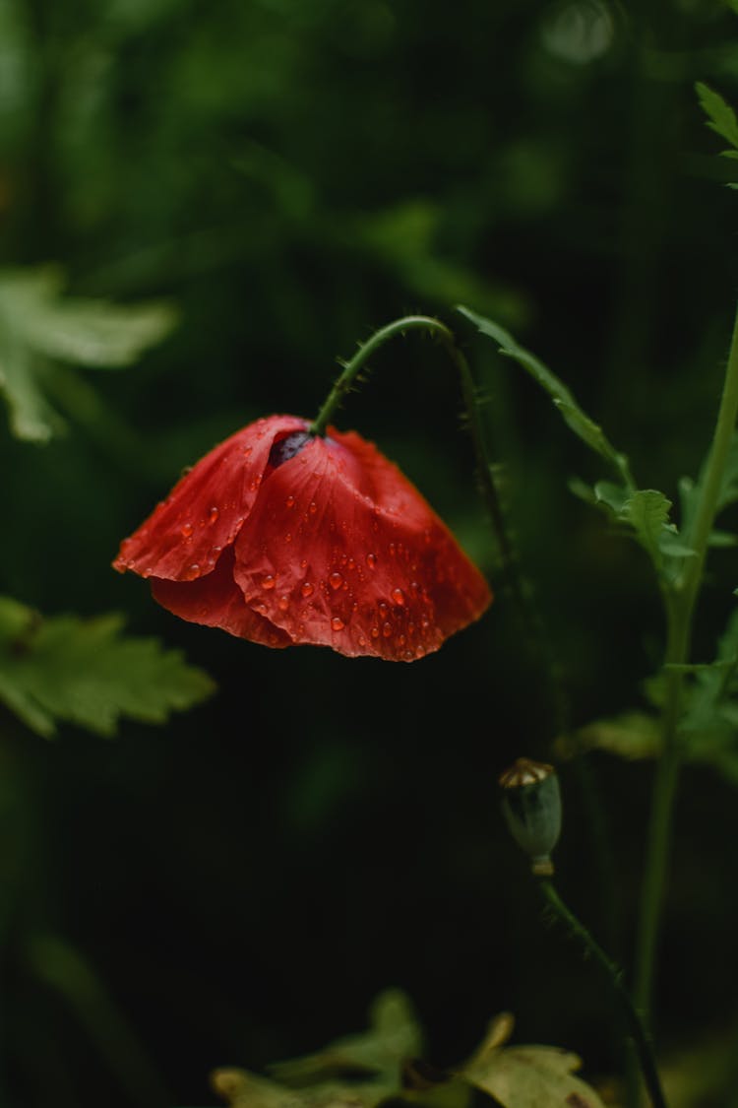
distance camera to the red poppy flower @ (305, 549): 24 centimetres.
estimated depth of the poppy seed pod @ (532, 810): 24 centimetres.
point (280, 441) depth (from camera): 25 centimetres.
camera range to the curved green stem @ (482, 479): 26 centimetres.
the poppy seed pod @ (532, 810) to the serrated leaf @ (550, 387) straight line: 6 centimetres.
the serrated leaf @ (550, 387) z distance from camera: 25 centimetres.
viewer distance to point (536, 827): 24 centimetres.
